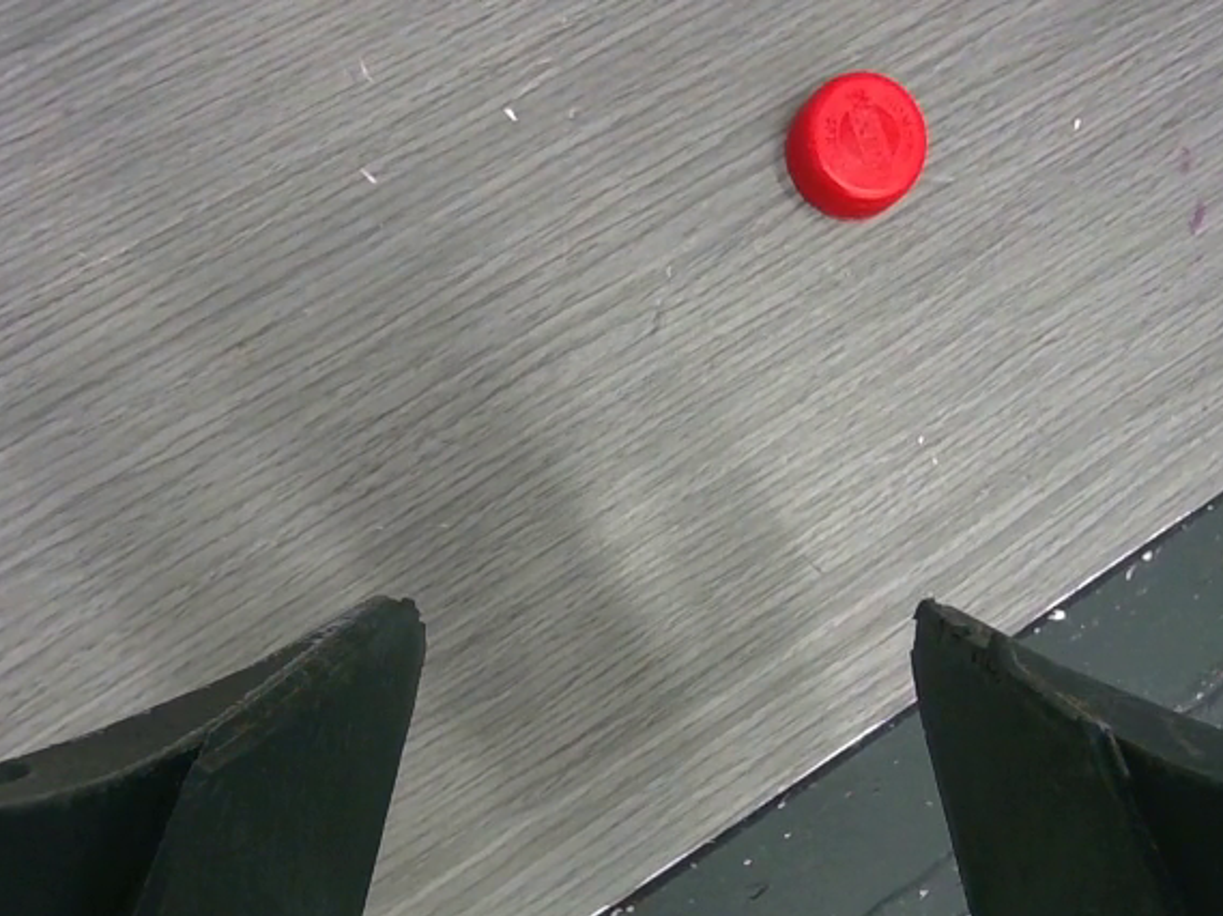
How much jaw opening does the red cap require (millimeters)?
33 millimeters
